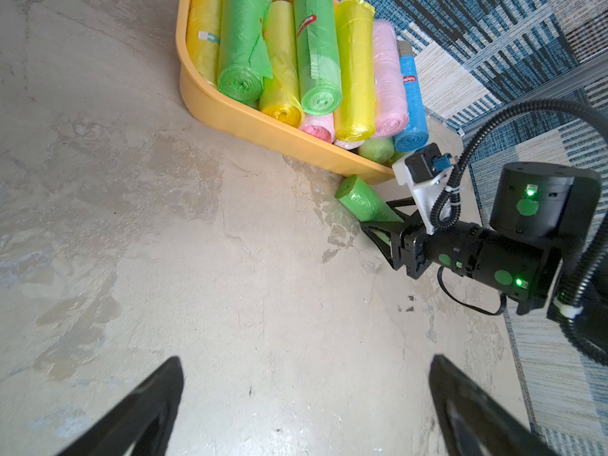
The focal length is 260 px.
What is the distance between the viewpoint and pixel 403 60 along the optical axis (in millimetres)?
343

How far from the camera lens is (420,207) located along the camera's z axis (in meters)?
0.285

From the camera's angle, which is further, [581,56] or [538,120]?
[538,120]

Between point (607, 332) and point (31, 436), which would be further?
point (607, 332)

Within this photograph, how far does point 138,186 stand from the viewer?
23.7 cm

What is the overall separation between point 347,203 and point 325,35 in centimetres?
18.7

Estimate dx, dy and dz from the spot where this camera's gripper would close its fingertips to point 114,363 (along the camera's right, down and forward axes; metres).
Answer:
(-0.148, 0.051, 0.106)

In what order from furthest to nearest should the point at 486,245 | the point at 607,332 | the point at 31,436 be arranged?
the point at 486,245 → the point at 607,332 → the point at 31,436

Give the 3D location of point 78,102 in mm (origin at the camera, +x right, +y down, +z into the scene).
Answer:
(-199, -104, 225)

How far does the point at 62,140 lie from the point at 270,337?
0.249 meters

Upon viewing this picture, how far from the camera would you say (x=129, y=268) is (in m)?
0.220

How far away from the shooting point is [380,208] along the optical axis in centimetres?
36.6

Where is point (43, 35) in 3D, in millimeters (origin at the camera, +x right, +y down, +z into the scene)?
(-227, -159, 222)

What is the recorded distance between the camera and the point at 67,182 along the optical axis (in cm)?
20.9

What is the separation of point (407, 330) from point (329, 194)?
0.767 feet

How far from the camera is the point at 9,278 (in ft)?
0.594

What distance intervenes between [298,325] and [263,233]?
4.22 inches

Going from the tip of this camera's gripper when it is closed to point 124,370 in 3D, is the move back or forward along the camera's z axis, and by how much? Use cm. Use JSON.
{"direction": "forward", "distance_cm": 10.9}

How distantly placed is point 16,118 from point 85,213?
0.083 metres

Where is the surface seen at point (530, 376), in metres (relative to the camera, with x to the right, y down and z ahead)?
(0.532, 0.326, 0.597)

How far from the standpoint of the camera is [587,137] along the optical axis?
537 mm

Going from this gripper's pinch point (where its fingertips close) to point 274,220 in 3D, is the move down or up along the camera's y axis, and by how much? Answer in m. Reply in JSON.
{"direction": "up", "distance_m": 0.057}

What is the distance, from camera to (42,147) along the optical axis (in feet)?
0.670

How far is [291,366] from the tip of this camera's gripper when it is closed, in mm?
208

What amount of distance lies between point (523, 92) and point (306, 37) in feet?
2.147

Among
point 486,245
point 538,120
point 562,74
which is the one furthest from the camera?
point 538,120

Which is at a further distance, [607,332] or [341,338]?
[341,338]
